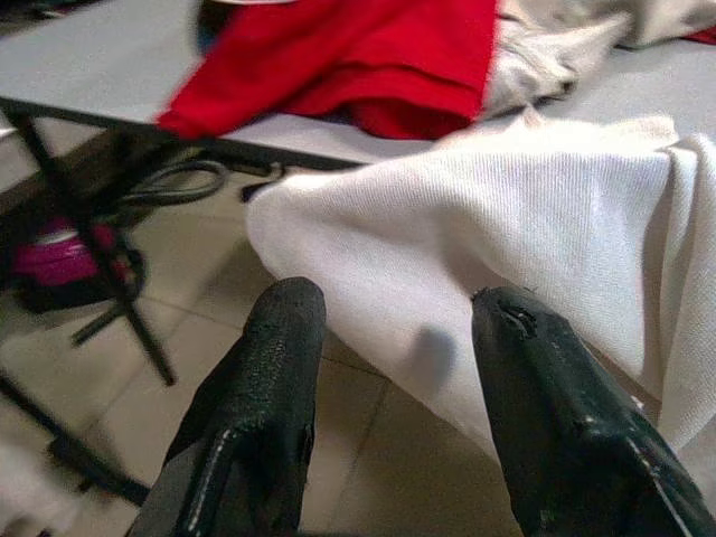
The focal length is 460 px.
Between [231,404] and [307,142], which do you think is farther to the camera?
[307,142]

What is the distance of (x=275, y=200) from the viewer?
0.535ft

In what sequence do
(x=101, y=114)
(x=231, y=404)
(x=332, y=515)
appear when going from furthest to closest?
(x=332, y=515) > (x=101, y=114) > (x=231, y=404)

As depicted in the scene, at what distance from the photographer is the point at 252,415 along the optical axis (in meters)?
0.06

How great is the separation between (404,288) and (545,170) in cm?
5.4

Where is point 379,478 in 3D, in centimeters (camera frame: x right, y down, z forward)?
(3.2, 38.3, 82.7)

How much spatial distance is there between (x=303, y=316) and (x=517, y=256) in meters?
0.07

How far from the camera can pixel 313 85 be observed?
358 mm

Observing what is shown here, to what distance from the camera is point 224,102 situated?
0.36m

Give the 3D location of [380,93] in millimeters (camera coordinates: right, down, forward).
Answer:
(13, -120, 312)

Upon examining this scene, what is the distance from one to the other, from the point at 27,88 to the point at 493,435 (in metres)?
0.56

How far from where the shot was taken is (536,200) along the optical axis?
0.12m

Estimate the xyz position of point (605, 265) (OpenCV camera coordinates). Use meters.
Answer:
(0.066, -0.001, 0.123)

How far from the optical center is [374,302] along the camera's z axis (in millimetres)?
147

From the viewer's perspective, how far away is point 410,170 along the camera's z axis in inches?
5.30

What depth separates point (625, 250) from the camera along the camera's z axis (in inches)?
4.86

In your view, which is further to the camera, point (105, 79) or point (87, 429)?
point (87, 429)

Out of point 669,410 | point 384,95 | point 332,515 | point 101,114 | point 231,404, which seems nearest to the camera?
point 231,404

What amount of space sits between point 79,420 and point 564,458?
3.564 feet

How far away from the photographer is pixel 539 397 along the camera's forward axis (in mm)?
67

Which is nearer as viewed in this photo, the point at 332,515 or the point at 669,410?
the point at 669,410

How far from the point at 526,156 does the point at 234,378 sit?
97 mm
